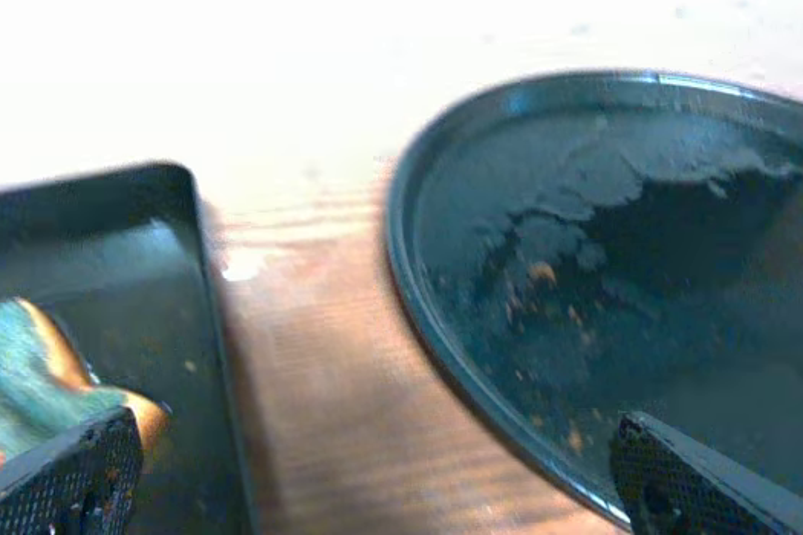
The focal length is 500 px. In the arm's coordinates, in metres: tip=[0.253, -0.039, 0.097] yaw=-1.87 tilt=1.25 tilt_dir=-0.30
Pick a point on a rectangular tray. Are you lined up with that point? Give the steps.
Rectangular tray: pixel (86, 245)
Spot straight below the gripper: below the image
Error right in the image ≈ -0.162 m
Error up in the image ≈ 0.157 m
Image right, in the arm's axes = (cos(yaw), sin(yaw)) = (cos(-1.87), sin(-1.87)) = (-0.295, -0.956)
Image up, in the arm's axes = (-sin(yaw), cos(yaw)) = (0.956, -0.295)
Move = error right * image right + error up * image up = -0.162 * (-0.295, -0.956) + 0.157 * (0.956, -0.295) = (0.198, 0.109) m
Goal = tip + move = (0.253, -0.039) + (0.198, 0.109) = (0.451, 0.070) m
Length of the move = sqrt(0.198^2 + 0.109^2) = 0.226 m
Lined up (within 0.02 m)? 0.226 >= 0.02, so no
